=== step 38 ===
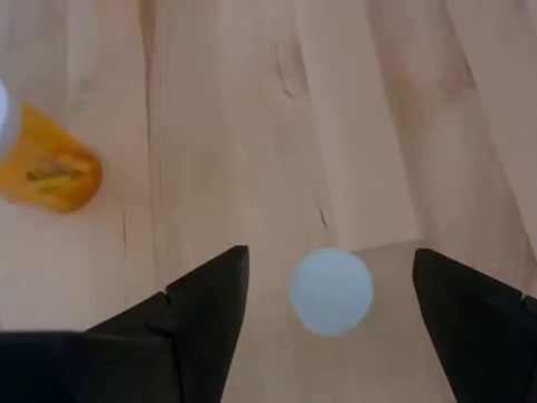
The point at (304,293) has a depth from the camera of 4.4 inches.
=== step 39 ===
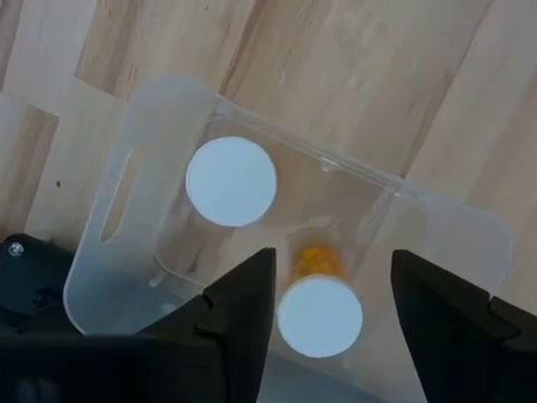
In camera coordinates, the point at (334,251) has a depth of 10.0 inches.
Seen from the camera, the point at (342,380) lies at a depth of 10.7 inches.
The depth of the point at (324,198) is 9.8 inches.
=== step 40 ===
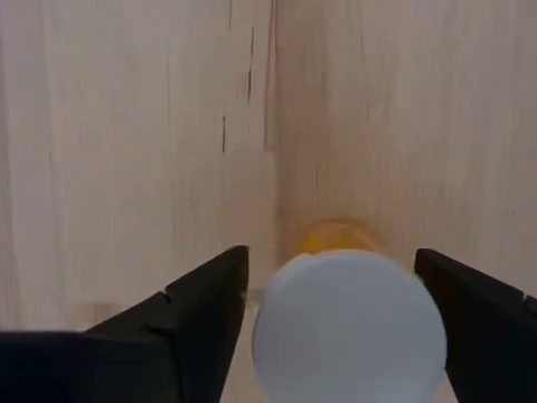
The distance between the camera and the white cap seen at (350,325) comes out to 3.1 inches.
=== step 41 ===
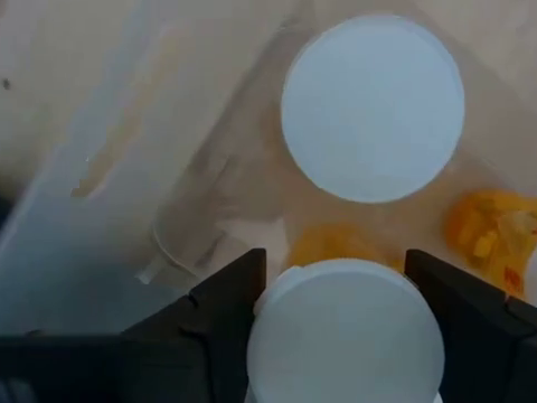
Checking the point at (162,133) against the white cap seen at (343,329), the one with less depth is the white cap seen at (343,329).
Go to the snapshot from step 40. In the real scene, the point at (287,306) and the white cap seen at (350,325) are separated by 0.6 inches, point to point.
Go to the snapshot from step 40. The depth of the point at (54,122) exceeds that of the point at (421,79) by 0.9 inches.
